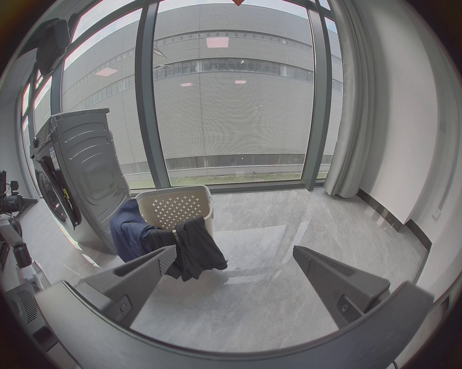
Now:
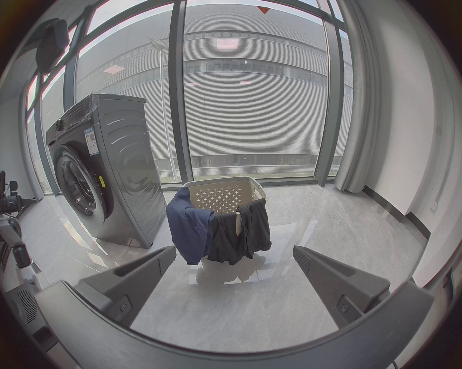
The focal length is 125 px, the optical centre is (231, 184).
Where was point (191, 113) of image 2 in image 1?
[163, 116]
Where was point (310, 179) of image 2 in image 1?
[297, 182]
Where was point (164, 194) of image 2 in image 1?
hidden
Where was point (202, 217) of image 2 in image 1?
[134, 233]
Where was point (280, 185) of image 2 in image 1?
[262, 190]
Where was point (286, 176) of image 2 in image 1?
[269, 180]
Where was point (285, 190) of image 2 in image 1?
[265, 196]
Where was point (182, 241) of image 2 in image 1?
[124, 254]
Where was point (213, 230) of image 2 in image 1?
[151, 246]
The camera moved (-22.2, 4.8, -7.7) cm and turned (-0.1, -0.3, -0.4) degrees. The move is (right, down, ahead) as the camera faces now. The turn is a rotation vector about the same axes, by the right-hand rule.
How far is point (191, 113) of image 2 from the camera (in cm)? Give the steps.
In image 1: (163, 116)
Lens distortion: too large to triangulate
Depth by eye ≈ 97.8 cm
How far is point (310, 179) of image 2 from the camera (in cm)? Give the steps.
In image 1: (297, 182)
Lens distortion: too large to triangulate
Depth by eye ≈ 132.8 cm
